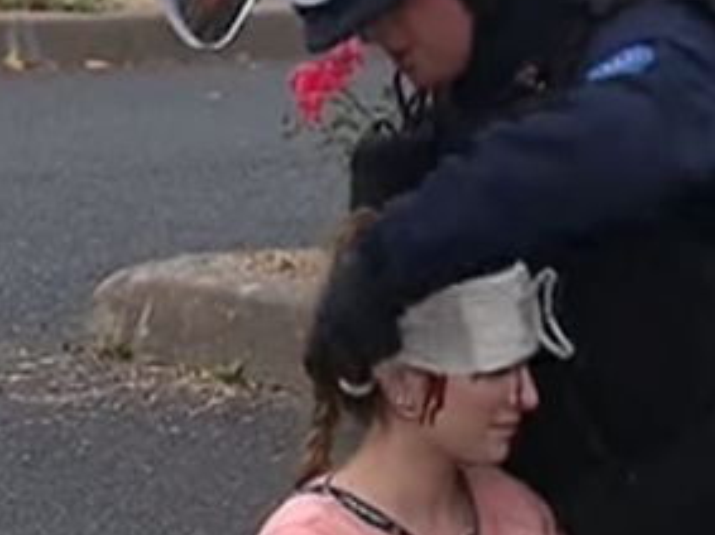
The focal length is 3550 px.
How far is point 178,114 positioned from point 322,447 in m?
8.28

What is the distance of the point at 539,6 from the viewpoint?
3.11m

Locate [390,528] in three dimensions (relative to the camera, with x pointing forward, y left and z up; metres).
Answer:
(3.13, -0.03, -0.23)

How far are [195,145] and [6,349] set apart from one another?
3.04 meters

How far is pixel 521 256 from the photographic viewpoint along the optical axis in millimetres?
2988

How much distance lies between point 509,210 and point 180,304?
469cm

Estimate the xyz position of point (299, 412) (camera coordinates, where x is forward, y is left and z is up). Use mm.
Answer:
(7152, 117, -292)

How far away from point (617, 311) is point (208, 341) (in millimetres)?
4552

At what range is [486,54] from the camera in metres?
3.11

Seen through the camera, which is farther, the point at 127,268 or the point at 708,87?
the point at 127,268

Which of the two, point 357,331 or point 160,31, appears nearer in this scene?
point 357,331

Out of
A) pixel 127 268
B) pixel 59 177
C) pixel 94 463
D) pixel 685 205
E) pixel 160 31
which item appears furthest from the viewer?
pixel 160 31

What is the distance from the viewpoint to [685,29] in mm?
3026

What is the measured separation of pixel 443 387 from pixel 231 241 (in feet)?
19.9

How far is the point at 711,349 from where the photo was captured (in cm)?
300

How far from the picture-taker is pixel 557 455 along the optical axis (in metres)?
3.17

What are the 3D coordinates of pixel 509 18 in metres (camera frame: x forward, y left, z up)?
(3.11, -0.13, 0.22)

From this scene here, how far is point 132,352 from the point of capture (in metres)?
7.74

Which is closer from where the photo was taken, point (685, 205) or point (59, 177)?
point (685, 205)

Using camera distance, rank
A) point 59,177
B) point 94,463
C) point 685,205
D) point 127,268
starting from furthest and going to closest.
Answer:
point 59,177 → point 127,268 → point 94,463 → point 685,205

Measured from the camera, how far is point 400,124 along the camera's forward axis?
342cm

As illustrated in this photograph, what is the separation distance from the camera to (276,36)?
42.5 feet

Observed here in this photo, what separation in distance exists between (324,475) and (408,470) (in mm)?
113
